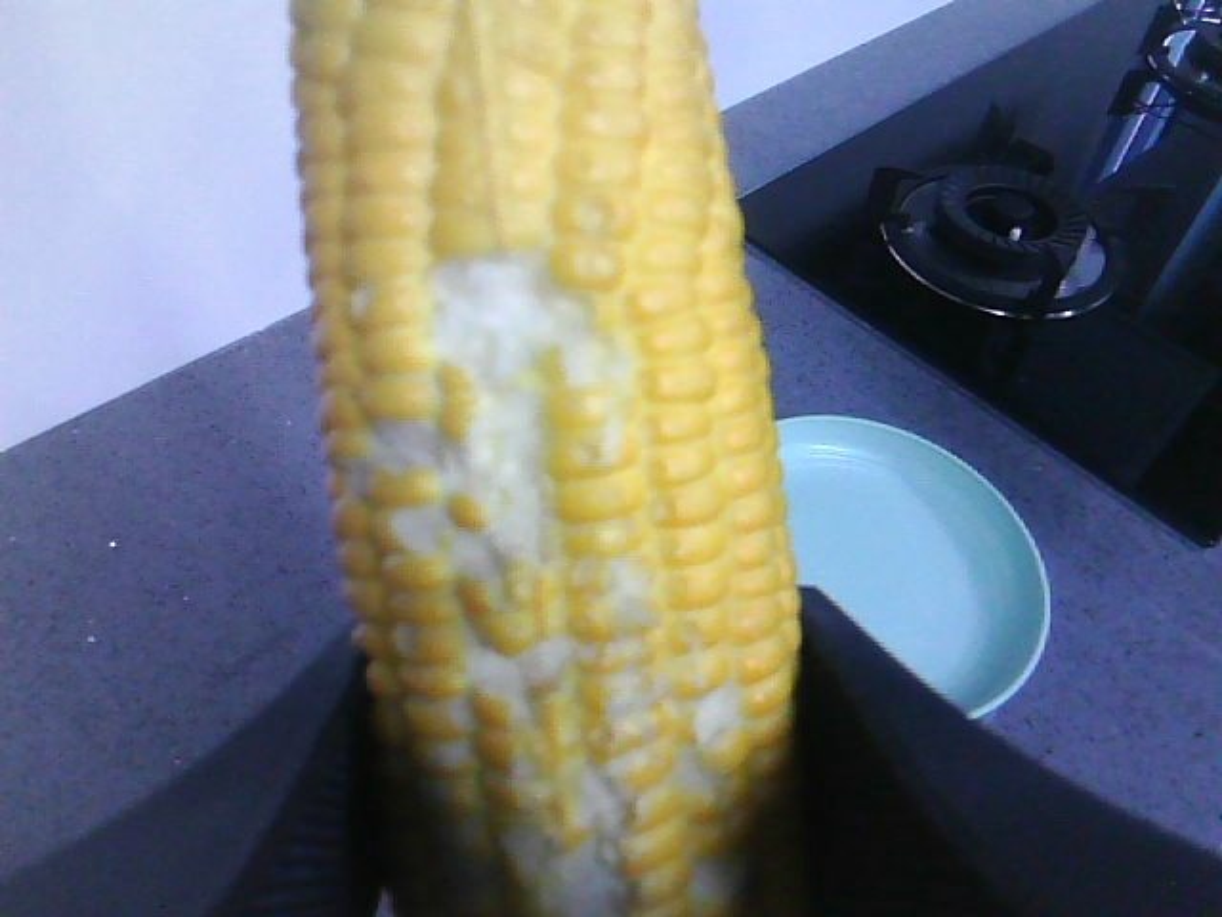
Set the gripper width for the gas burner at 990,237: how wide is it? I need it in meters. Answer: 0.176 m
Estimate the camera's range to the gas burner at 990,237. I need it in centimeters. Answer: 69.6 cm
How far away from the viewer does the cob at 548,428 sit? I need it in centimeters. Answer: 8.6 cm
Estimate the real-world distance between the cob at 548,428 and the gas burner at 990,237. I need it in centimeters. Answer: 69.2 cm
